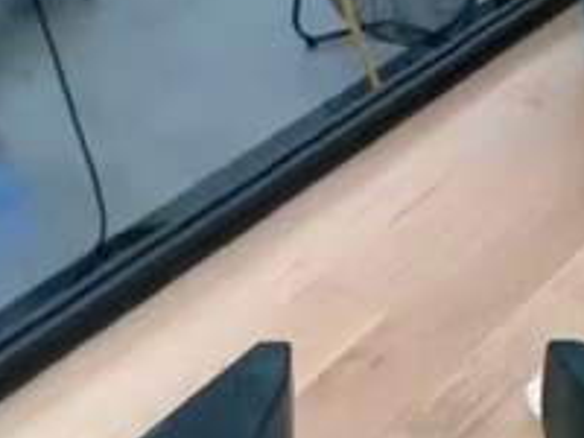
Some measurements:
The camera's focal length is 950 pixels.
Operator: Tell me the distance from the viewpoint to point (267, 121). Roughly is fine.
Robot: From the viewpoint of this photo, point (267, 121) is 2.39m away.
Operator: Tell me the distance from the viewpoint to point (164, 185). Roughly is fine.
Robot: From the viewpoint of this photo, point (164, 185) is 2.22m away.
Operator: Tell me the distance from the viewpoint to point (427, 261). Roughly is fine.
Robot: From the viewpoint of this photo, point (427, 261) is 0.49m away.
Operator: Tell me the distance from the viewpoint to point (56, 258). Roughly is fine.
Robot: From the viewpoint of this photo, point (56, 258) is 2.07m away.
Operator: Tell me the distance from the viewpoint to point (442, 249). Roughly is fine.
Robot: From the viewpoint of this photo, point (442, 249) is 0.49m away.
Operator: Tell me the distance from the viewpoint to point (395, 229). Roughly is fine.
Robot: From the viewpoint of this photo, point (395, 229) is 0.51m away.
